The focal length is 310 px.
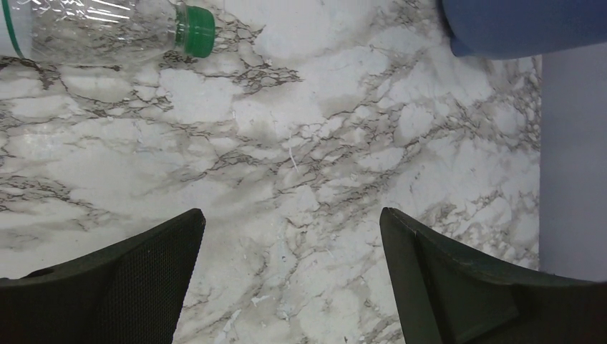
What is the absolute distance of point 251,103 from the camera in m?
0.271

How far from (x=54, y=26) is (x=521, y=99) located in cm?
65.3

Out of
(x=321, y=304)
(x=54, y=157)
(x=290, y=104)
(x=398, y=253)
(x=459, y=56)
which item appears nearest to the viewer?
(x=398, y=253)

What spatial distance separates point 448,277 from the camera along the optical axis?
0.084 metres

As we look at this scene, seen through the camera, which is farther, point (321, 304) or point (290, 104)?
point (321, 304)

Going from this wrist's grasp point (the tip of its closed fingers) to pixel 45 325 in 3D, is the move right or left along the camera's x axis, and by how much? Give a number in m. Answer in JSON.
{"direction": "left", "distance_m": 0.041}

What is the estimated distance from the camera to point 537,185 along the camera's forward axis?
612mm

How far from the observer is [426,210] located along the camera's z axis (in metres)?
0.417

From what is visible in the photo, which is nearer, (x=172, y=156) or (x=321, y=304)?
(x=172, y=156)

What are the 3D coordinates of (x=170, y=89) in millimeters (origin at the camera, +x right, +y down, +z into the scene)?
(-103, -66, 234)

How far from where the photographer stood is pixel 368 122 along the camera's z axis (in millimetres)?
349

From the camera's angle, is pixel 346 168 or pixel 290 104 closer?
pixel 290 104

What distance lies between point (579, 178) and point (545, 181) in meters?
0.054

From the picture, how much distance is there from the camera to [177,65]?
0.774ft

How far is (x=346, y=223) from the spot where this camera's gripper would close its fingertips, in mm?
199

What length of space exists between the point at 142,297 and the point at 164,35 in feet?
0.568

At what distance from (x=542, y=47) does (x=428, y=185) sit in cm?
20.1

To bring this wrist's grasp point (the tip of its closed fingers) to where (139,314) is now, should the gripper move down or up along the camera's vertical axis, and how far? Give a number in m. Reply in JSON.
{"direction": "down", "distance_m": 0.022}

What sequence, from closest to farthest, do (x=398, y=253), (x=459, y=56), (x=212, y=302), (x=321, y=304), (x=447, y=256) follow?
(x=447, y=256), (x=398, y=253), (x=212, y=302), (x=321, y=304), (x=459, y=56)

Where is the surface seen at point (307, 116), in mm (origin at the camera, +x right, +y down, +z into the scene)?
(1, -58, 303)

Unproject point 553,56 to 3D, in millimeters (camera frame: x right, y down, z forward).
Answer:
(477, -231, 592)

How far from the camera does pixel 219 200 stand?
260mm

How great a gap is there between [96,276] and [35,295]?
18 mm

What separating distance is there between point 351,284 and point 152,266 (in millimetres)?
285

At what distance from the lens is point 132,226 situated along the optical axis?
0.225 meters

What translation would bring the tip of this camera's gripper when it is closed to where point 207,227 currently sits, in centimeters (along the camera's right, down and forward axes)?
(-7.4, 2.4, 10.6)

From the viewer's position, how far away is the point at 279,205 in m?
0.292
